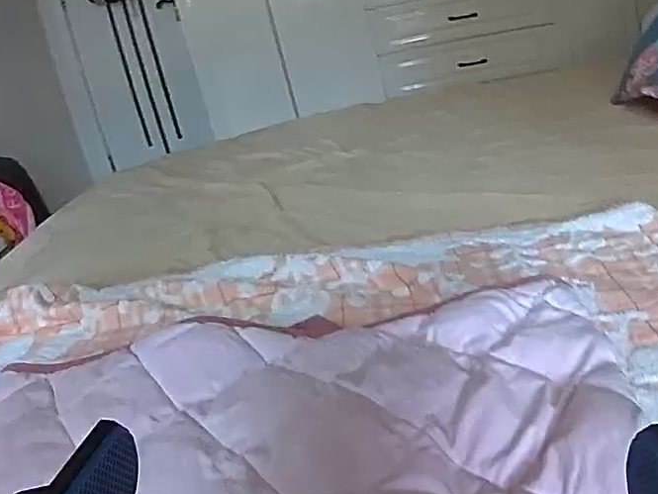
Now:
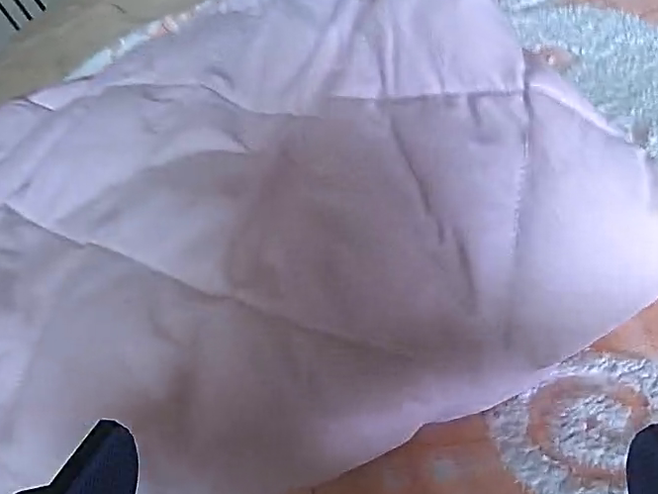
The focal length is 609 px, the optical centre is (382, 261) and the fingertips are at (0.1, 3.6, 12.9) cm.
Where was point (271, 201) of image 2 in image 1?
out of view
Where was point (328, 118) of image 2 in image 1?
out of view
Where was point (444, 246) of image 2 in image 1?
out of view
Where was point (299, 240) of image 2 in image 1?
out of view
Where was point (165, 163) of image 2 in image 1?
[396, 491]
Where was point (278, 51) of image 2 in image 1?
[487, 427]
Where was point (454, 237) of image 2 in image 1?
out of view
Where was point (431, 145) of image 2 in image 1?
out of view
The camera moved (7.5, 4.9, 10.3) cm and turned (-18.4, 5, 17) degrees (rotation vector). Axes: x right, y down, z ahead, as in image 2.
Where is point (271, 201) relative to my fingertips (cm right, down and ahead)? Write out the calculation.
In image 1: out of view, so can't triangulate
Depth by eye: about 16.6 cm
Right of the camera = (x - centre x) * depth / focal length = (271 - 382) * 16.6 / 609 = -3.0 cm
Down from the camera = (y - centre y) * depth / focal length = (201 - 261) * 16.6 / 609 = -1.6 cm
Offset = (right, down, depth) - fingertips = (-3.0, -1.6, 16.6) - (0.1, 3.6, 12.9) = (-3.1, -5.2, 3.7) cm
Between the fingers? no
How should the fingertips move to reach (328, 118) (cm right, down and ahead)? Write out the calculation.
In image 1: out of view, so can't triangulate
Depth by eye: about 17.8 cm
Right of the camera = (x - centre x) * depth / focal length = (328 - 382) * 17.8 / 609 = -1.6 cm
Down from the camera = (y - centre y) * depth / focal length = (118 - 261) * 17.8 / 609 = -4.2 cm
Offset = (right, down, depth) - fingertips = (-1.6, -4.2, 17.8) - (0.1, 3.6, 12.9) = (-1.7, -7.8, 4.9) cm
Between the fingers? no
